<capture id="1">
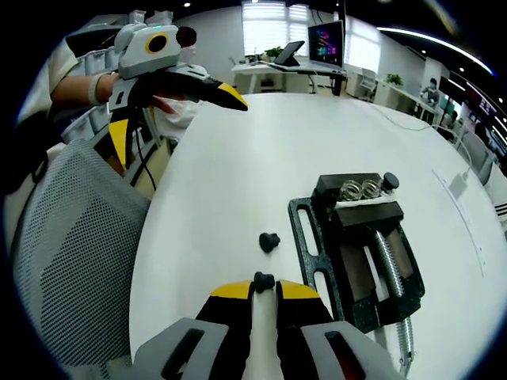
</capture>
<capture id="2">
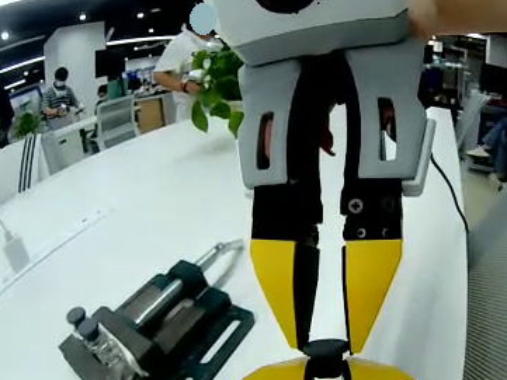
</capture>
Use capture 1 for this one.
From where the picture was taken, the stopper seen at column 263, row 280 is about 4.9 in away.
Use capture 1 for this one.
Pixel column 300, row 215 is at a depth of 6.9 in.
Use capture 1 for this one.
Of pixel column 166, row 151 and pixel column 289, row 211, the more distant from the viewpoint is pixel column 166, row 151.
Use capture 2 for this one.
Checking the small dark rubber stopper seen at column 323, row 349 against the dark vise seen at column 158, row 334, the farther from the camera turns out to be the dark vise.
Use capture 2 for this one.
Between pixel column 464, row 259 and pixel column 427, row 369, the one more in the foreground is pixel column 427, row 369.
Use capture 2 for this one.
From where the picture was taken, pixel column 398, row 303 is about 9.2 in away.
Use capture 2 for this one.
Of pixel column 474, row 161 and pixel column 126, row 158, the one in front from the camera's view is pixel column 126, row 158.
